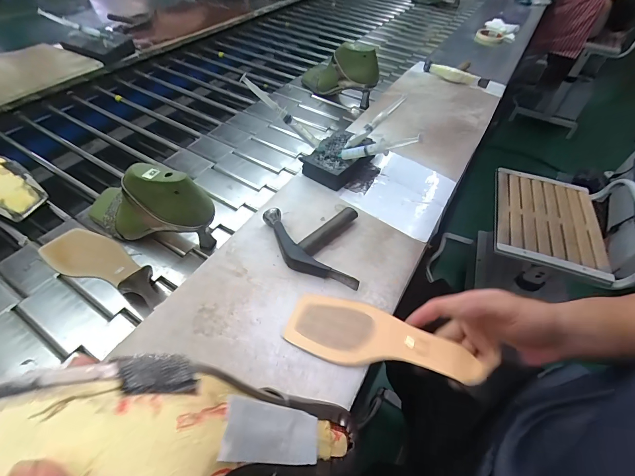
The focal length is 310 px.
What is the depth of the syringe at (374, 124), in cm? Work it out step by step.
Edges: (347, 148), (403, 96)
Actual span ≈ 13.7 cm
Apparent span = √((403 - 347)² + (148 - 96)²) = 76 px
Distance from the camera = focal length · actual span / apparent span = 310 · 13.7 / 76 = 55.9 cm
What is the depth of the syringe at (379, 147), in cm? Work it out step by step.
Edges: (340, 157), (420, 136)
Actual span ≈ 13.1 cm
Apparent span = √((420 - 340)² + (157 - 136)²) = 83 px
Distance from the camera = focal length · actual span / apparent span = 310 · 13.1 / 83 = 48.9 cm
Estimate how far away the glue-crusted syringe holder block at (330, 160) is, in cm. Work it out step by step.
Edges: (307, 177), (352, 134)
Actual span ≈ 11.3 cm
Apparent span = √((352 - 307)² + (177 - 134)²) = 62 px
Distance from the camera = focal length · actual span / apparent span = 310 · 11.3 / 62 = 56.5 cm
